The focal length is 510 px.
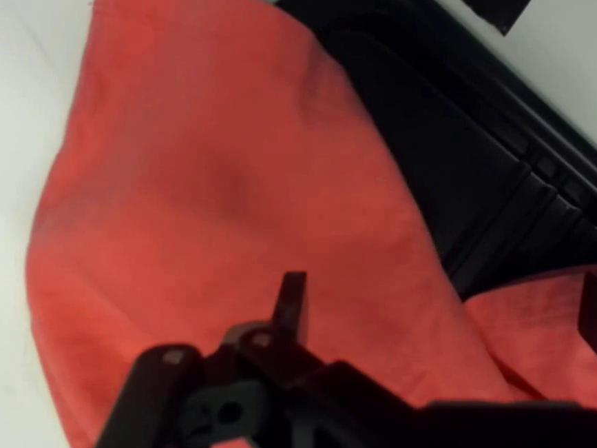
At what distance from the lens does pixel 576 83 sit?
210mm

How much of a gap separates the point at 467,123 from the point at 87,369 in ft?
0.589

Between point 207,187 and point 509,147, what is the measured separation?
0.127 m

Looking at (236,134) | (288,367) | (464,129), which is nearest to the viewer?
(288,367)

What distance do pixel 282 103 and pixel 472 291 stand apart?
11.9 centimetres

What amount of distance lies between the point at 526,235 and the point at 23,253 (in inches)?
8.24

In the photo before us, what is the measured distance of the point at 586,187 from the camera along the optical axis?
0.632ft

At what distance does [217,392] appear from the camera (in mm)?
113

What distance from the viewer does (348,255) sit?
0.646 ft

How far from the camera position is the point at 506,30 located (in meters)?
0.203

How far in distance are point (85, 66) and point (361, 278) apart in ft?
0.420

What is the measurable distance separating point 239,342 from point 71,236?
0.103m

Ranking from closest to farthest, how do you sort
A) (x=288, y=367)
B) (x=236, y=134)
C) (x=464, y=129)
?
(x=288, y=367) < (x=236, y=134) < (x=464, y=129)

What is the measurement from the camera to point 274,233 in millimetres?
193

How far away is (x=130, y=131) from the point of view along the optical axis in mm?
190

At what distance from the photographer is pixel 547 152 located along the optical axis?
7.44 inches

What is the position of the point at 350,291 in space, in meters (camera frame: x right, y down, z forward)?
(0.021, 0.026, 0.196)

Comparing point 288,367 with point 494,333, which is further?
point 494,333

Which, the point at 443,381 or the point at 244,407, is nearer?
the point at 244,407

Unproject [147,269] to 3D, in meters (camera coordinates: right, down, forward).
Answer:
(-0.054, 0.016, 0.188)

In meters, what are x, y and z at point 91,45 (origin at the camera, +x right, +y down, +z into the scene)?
(-0.073, -0.064, 0.188)

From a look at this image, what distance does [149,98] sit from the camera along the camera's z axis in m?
0.189

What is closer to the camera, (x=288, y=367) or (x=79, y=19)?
(x=288, y=367)
